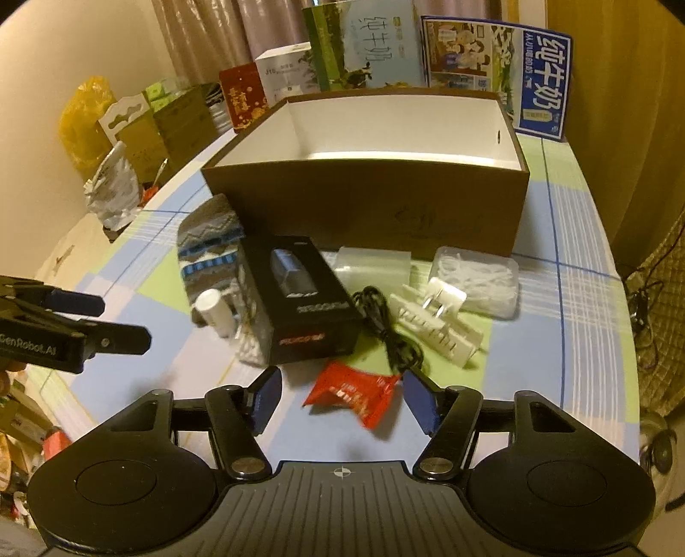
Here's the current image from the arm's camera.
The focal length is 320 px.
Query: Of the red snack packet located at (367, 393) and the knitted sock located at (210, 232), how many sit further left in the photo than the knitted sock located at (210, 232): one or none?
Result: None
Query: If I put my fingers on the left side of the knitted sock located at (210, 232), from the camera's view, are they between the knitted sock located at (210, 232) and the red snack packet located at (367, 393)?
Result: No
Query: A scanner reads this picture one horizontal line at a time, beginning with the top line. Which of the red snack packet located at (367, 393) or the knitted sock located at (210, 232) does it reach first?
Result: The knitted sock
